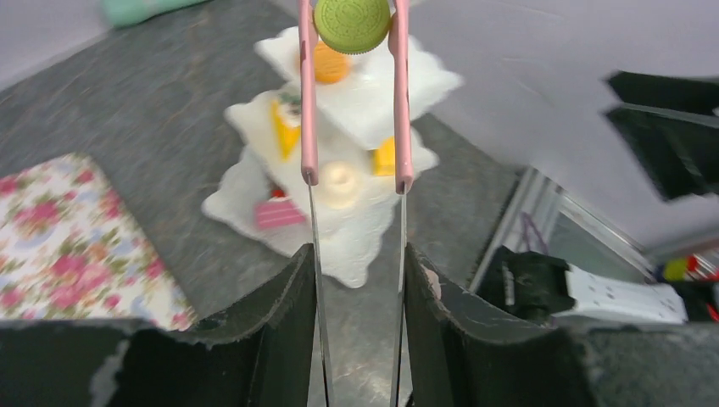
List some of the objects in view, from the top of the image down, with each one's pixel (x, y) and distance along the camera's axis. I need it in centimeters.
- orange round toy: [331, 66]; 33.9 cm
- white tiered tray: [360, 105]; 33.8 cm
- white tiered tray: [253, 120]; 42.8 cm
- yellow block: [287, 136]; 41.7 cm
- yellow block: [384, 157]; 44.5 cm
- pink block: [270, 214]; 49.8 cm
- floral cloth: [70, 248]; 44.2 cm
- white tiered tray: [347, 253]; 53.6 cm
- black plastic part: [529, 286]; 45.3 cm

